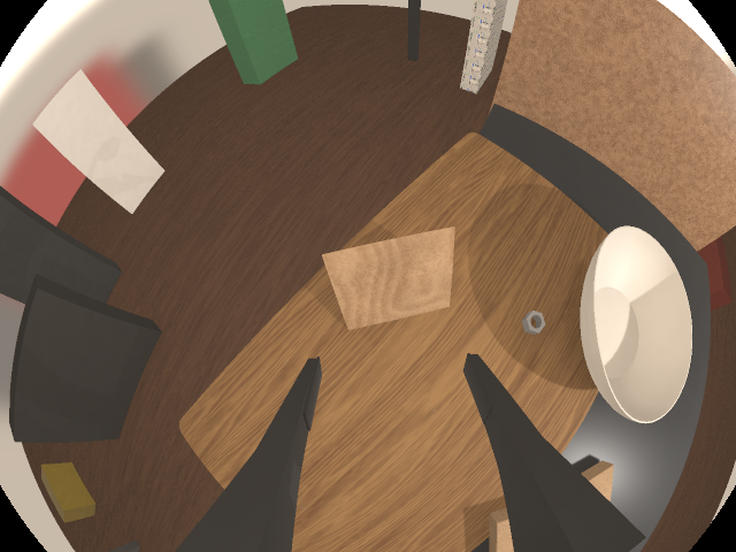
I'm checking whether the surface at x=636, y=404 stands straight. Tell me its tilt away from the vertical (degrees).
Approx. 36°.
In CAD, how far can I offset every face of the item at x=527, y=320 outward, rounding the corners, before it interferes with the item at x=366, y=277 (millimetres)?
Approx. 99 millimetres.
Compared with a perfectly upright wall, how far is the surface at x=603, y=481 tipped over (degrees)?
Approx. 89°.
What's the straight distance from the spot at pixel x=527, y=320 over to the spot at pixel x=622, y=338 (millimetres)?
Approx. 198 millimetres.
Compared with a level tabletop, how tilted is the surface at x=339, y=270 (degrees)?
Approx. 62°.
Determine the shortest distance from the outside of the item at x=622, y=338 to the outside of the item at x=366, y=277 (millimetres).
Approx. 161 millimetres.
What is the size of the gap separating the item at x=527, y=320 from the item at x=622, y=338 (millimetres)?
Approx. 47 millimetres.
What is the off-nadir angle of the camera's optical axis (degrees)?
Approx. 20°.
